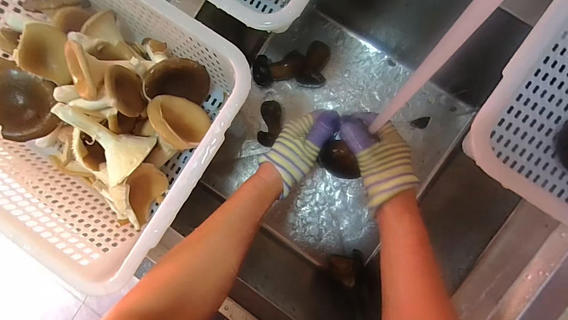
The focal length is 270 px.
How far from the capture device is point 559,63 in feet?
1.069

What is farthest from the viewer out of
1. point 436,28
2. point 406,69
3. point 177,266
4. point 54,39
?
point 406,69

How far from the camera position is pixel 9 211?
12.01 inches

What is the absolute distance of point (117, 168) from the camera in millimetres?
314

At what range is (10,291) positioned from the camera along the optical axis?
147.3 cm

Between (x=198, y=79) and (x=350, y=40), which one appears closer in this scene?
(x=198, y=79)

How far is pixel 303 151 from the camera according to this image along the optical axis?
318 millimetres

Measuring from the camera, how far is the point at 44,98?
0.330 m

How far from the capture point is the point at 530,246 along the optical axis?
1.110ft

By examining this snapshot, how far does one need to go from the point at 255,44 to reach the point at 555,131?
0.533 metres

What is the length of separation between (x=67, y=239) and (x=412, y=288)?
389 mm

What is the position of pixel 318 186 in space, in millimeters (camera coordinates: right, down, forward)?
(82, 62, 628)

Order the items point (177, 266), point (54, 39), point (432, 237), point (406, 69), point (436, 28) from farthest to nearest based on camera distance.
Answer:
point (406, 69)
point (436, 28)
point (432, 237)
point (54, 39)
point (177, 266)

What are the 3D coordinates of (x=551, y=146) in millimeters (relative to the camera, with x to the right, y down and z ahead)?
(323, -16, 323)

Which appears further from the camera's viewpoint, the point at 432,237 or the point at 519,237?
the point at 432,237

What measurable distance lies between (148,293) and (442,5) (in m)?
0.645

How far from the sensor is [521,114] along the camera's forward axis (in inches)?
13.00

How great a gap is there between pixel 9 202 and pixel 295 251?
0.492m

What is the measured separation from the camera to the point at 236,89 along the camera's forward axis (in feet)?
0.875

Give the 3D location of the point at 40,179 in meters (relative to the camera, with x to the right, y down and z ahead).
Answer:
(-0.336, 0.027, 0.369)

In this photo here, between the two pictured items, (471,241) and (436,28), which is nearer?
(471,241)

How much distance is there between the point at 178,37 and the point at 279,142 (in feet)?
0.612

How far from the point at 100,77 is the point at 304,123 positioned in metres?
0.230
